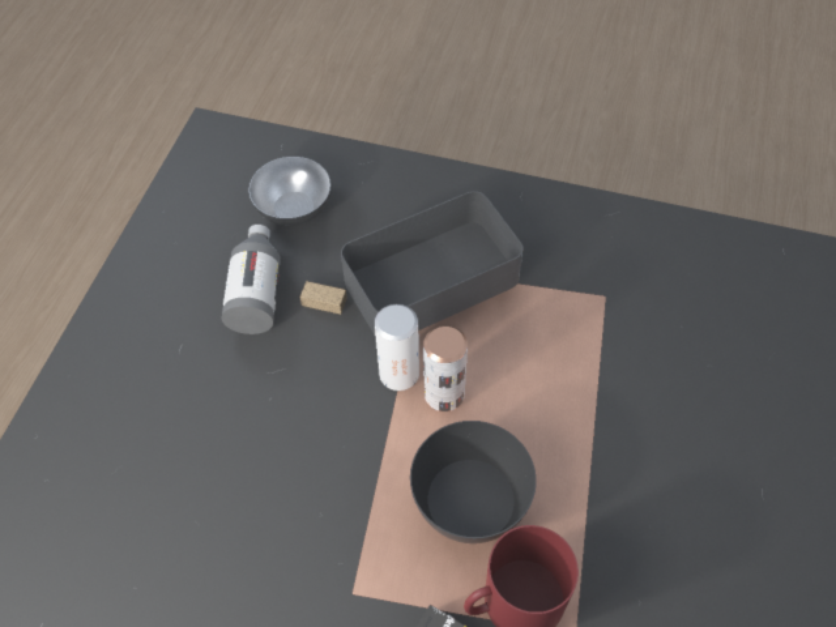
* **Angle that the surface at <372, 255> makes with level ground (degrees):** 89
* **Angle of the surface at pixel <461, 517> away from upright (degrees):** 90
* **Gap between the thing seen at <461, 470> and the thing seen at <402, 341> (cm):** 10.1
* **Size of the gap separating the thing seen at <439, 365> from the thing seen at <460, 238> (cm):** 7.9
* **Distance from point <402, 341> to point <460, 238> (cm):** 29.4
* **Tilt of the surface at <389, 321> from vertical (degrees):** 90
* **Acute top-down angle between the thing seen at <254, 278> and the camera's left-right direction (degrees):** 89
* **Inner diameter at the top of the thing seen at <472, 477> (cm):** 14.4
